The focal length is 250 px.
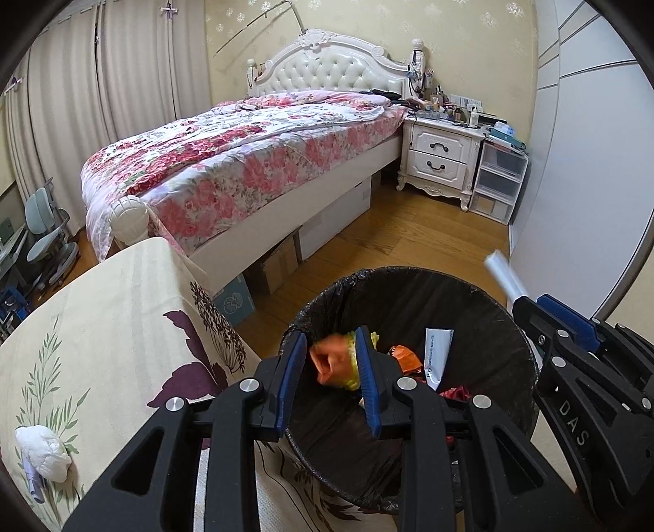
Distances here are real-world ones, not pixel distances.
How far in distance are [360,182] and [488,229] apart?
2.887 ft

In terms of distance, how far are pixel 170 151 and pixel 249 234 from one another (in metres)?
0.37

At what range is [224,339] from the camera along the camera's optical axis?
0.31m

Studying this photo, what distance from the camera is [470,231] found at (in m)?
1.34

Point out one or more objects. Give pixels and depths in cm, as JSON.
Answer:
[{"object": "white two-drawer nightstand", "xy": [440, 157], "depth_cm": 137.6}, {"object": "tufted headboard", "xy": [331, 71], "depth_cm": 163.3}]

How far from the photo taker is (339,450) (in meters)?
0.18

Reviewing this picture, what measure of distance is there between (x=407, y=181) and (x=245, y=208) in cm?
132.1

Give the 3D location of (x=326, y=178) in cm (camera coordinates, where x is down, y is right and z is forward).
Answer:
(-39.5, -1.0, 97.2)

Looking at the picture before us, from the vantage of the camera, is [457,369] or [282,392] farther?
[457,369]

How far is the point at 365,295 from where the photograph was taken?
0.985ft

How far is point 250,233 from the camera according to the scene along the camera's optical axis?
751 millimetres

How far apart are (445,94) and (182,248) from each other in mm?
1987

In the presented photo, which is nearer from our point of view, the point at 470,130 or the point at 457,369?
the point at 457,369

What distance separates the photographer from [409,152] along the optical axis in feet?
4.83

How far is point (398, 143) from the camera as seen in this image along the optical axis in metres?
1.47

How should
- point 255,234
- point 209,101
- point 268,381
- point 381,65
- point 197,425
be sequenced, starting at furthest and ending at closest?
point 209,101
point 381,65
point 255,234
point 268,381
point 197,425

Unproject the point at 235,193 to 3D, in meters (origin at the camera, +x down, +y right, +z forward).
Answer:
(-0.224, -0.256, 0.632)

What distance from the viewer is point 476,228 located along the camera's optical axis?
1.37 metres
